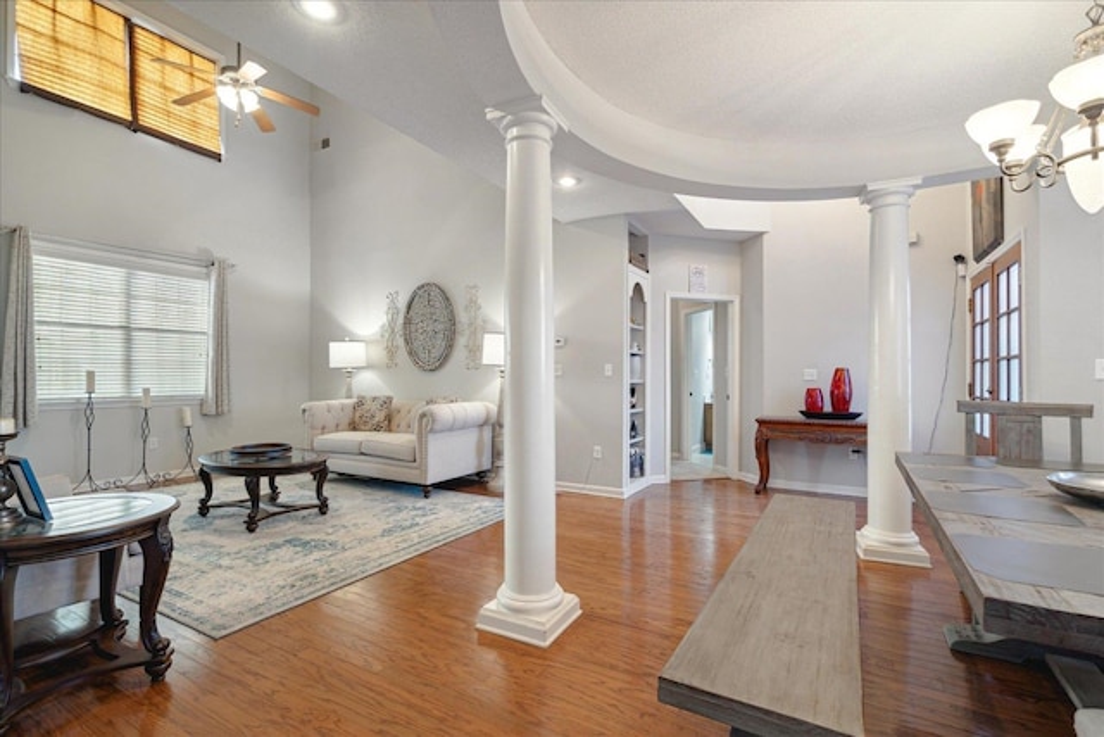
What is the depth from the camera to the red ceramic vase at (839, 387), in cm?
448.4
